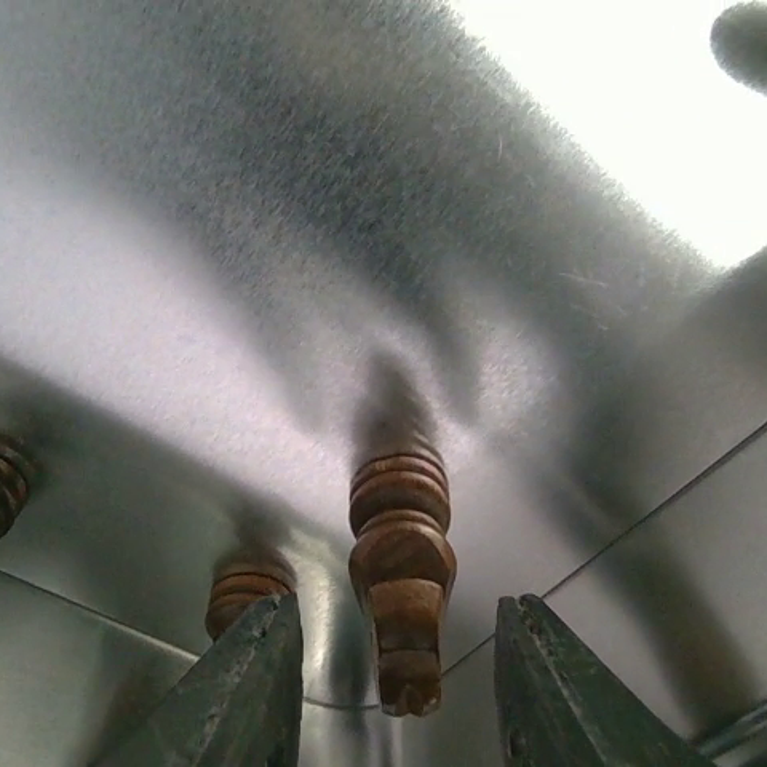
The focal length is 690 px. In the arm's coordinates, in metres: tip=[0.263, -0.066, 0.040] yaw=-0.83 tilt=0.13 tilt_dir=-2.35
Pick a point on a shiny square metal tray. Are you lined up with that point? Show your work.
Shiny square metal tray: at (103, 240)
Where the gripper would land: (396, 631)
Offset right in the image ≈ -0.040 m
Offset up in the image ≈ 0.046 m
Image right, in the arm's axes = (cos(yaw), sin(yaw)) = (cos(-0.83), sin(-0.83)) = (0.675, -0.738)
Image up, in the arm's axes = (-sin(yaw), cos(yaw)) = (0.738, 0.675)
Move = offset right · image right + offset up · image up = -0.040 · (0.675, -0.738) + 0.046 · (0.738, 0.675) = (0.007, 0.061) m
Target = tip + move = (0.263, -0.066) + (0.007, 0.061) = (0.270, -0.005) m
Length of the move = √(0.007² + 0.061²) = 0.061 m
Lined up (within 0.02 m)? 0.061 ≥ 0.02, so no
